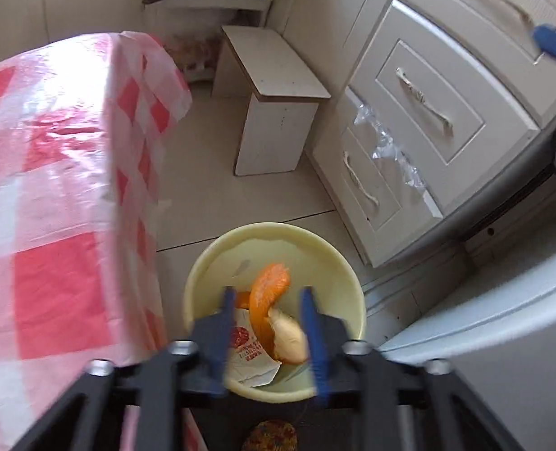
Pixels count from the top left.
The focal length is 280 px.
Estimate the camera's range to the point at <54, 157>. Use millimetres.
127
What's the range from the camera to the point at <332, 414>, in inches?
18.3
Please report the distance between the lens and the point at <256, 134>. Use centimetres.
59.5
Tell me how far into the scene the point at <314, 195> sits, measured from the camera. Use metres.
0.739
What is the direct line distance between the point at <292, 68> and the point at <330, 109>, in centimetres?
13.3
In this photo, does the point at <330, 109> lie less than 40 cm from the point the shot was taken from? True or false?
False.
